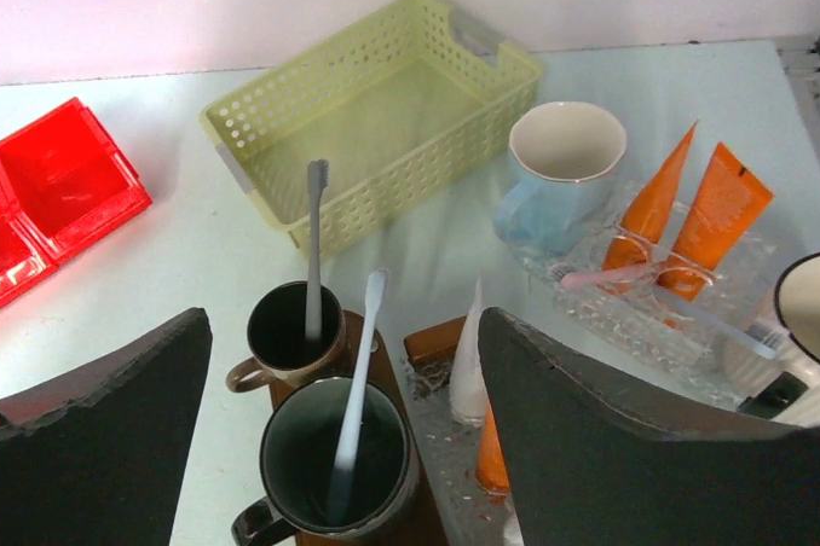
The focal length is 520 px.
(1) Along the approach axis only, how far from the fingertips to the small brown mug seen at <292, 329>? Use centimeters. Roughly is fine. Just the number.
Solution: 12
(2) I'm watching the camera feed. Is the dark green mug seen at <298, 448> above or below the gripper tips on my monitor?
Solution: Below.
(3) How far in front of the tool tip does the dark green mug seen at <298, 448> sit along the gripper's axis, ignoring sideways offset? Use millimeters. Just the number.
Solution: 35
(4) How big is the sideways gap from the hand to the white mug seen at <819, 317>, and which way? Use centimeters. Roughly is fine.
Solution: right 28
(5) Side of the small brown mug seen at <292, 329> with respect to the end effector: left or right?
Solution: left
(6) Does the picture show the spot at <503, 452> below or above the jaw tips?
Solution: Below.
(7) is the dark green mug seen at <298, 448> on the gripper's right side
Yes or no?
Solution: No.
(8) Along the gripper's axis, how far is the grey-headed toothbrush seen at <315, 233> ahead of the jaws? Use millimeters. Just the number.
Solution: 145
